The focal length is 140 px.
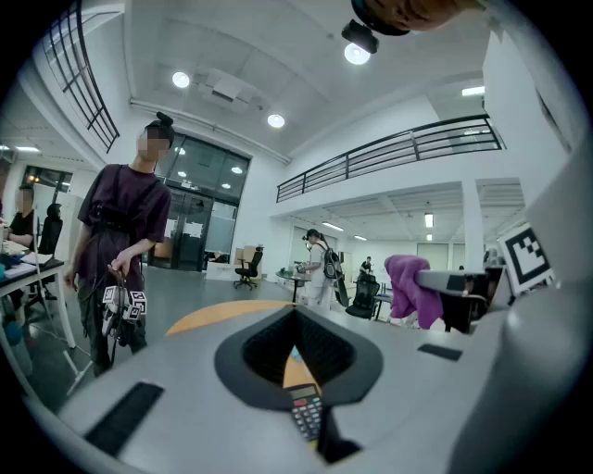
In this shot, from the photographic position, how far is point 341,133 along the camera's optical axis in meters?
3.390

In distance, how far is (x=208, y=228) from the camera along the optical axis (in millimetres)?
4006

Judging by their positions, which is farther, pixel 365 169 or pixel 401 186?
pixel 365 169

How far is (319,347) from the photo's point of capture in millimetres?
75

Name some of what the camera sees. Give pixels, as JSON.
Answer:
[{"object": "calculator", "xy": [306, 414]}]

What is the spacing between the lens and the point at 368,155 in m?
2.643

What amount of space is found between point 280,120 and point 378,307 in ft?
17.443

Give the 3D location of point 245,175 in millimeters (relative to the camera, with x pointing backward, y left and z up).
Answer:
(-4668, 1784, 2217)

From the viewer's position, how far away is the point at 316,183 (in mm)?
3756

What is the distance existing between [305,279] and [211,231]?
11.311 ft

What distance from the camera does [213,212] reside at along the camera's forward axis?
4.113 m

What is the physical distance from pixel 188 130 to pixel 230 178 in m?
2.102

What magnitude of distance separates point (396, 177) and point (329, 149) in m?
2.361

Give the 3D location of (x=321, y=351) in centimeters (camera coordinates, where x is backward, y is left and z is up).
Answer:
(-7.4, -1.7, -7.3)

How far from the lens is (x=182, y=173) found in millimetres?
3372

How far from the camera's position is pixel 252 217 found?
4.646 m

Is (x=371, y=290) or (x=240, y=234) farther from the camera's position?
(x=240, y=234)

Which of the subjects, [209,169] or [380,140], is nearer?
[380,140]
